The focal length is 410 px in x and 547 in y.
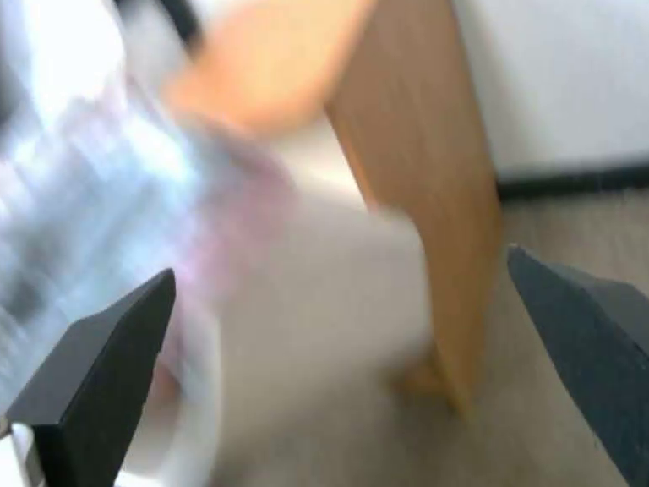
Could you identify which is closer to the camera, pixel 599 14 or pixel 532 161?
pixel 599 14

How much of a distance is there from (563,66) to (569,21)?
54mm

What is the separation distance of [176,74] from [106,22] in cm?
15.3

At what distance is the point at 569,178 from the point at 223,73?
59.4 cm

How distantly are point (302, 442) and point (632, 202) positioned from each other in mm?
620

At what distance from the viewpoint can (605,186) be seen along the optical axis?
695 mm

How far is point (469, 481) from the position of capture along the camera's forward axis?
0.574m

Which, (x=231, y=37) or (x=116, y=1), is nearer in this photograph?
(x=231, y=37)

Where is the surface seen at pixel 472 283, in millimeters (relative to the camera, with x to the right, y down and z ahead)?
(232, 47, 656)

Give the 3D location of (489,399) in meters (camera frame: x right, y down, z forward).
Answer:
(0.243, 0.172, 0.619)

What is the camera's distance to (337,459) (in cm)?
68.0

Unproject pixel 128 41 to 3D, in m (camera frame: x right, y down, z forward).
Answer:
(-0.340, -0.262, 0.691)

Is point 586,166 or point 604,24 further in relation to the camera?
point 586,166

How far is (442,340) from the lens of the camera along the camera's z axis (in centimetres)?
55.1

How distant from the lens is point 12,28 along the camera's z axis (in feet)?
2.086

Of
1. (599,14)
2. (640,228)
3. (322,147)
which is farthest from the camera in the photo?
(640,228)

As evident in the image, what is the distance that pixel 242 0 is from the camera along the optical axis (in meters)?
0.686

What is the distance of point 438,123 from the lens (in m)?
0.557

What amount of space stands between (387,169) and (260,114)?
0.146m

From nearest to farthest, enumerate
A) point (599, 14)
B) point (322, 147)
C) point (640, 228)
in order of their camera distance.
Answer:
point (322, 147)
point (599, 14)
point (640, 228)

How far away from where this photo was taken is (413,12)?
0.501m

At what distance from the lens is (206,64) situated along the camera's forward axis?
0.573 m

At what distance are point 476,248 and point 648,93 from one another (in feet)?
0.924
